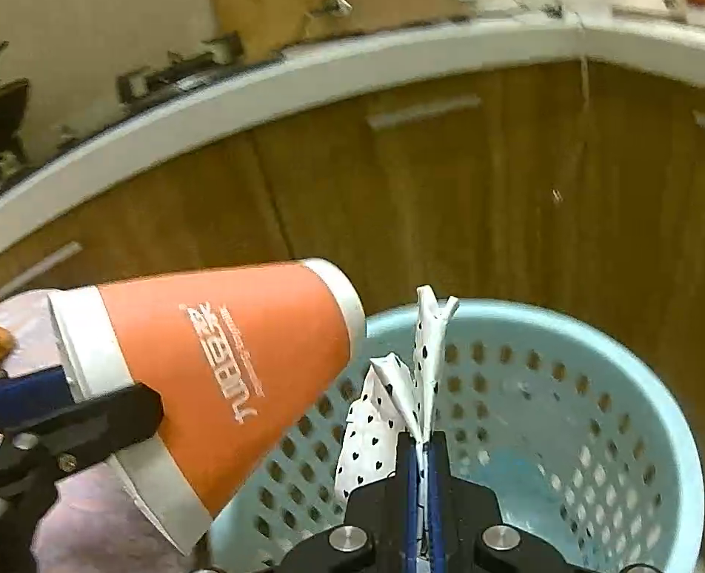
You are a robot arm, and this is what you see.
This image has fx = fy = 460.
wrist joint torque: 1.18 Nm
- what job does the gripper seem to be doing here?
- moving a patterned cloth at the basket
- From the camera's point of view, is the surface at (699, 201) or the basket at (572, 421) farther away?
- The surface at (699, 201).
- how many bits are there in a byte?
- eight
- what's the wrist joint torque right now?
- 1.18 Nm
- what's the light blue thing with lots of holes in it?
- a plastic basket
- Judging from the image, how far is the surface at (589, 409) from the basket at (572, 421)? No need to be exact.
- ~25 mm.
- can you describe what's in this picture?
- a gripper holds a white cloth with small black hearts by a light blue plastic basket, with an orange and white paper cup held on the left and wooden cabinets behind.
